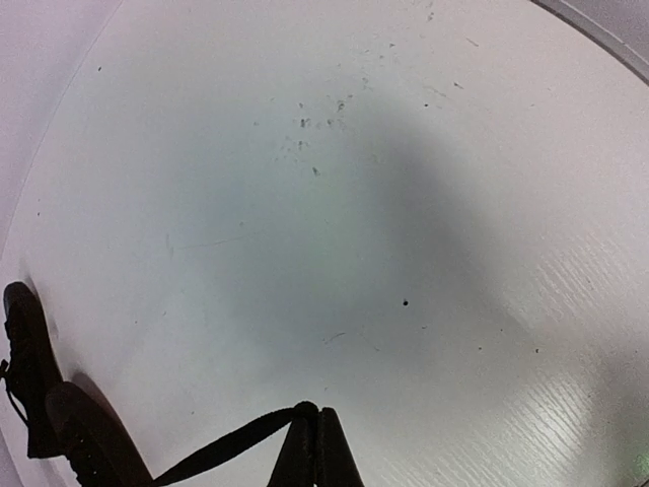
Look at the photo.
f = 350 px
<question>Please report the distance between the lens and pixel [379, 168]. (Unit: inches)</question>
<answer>7.2 in.</answer>
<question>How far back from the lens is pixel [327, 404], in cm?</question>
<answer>18.5 cm.</answer>
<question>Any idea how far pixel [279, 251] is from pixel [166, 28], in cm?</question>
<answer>27.2 cm.</answer>
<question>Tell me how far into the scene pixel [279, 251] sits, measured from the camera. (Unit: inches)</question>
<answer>8.1 in.</answer>
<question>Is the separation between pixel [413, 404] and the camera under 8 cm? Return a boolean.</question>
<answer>False</answer>
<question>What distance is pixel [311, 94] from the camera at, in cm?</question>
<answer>20.5 cm.</answer>
